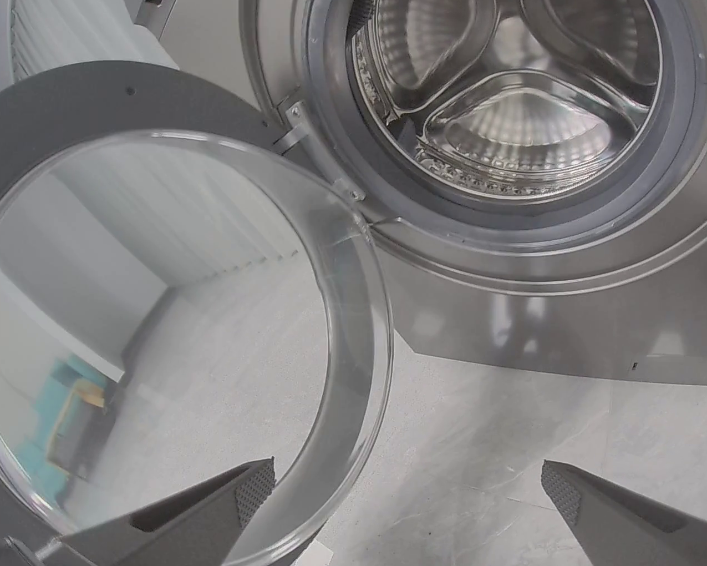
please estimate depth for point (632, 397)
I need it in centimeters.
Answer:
Along the camera's viewing axis, point (632, 397) is 30.6 centimeters out.
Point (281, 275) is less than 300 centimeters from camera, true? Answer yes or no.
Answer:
yes
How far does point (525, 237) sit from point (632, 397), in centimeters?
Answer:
distance from point (632, 397) to point (525, 237) is roughly 35.2 centimeters
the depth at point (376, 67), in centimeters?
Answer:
The camera sees point (376, 67) at a depth of 47.7 centimeters.
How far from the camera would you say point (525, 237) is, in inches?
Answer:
Along the camera's viewing axis, point (525, 237) is 10.4 inches out.
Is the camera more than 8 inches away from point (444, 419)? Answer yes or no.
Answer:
yes
